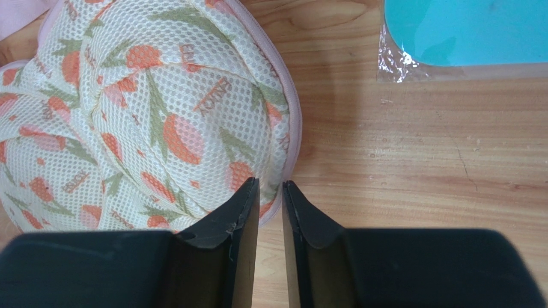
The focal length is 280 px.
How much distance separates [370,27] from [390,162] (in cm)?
8.4

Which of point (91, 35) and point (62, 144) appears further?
point (62, 144)

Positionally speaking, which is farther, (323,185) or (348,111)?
(323,185)

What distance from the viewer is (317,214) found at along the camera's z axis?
9.4 cm

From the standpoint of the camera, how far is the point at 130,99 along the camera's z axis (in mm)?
156

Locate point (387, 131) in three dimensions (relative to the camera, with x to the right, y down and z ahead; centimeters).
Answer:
(7.4, -1.3, 17.4)

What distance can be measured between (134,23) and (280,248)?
0.609 ft

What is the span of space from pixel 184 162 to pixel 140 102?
4.2cm

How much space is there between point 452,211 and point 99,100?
0.772 feet

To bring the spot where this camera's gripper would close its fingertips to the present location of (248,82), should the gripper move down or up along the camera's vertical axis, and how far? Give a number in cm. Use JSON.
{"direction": "up", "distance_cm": 5.4}

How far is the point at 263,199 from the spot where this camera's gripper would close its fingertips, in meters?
0.017

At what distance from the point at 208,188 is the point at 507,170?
0.587 ft

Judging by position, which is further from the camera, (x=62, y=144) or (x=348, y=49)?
(x=62, y=144)

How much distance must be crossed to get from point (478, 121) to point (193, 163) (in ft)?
0.548

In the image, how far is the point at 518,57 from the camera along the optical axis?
0.472 feet

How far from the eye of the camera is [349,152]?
0.184m

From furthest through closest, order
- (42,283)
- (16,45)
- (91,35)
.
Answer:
(16,45), (91,35), (42,283)

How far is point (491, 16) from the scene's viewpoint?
14.1cm

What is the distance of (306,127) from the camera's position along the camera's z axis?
0.612 ft

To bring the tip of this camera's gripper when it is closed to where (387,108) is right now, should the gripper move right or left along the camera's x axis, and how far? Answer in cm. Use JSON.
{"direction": "right", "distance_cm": 7.3}

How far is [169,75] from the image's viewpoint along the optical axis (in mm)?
145

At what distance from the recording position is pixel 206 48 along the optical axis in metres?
0.141

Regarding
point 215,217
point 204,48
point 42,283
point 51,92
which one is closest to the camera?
point 42,283

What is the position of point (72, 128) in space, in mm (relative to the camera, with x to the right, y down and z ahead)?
(-143, -18, 197)

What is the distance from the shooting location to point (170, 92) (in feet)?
0.480

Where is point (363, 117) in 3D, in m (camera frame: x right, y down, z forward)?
(0.059, -0.022, 0.175)

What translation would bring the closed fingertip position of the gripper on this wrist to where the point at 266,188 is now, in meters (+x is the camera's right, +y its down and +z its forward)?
(-0.002, 0.003, 0.010)
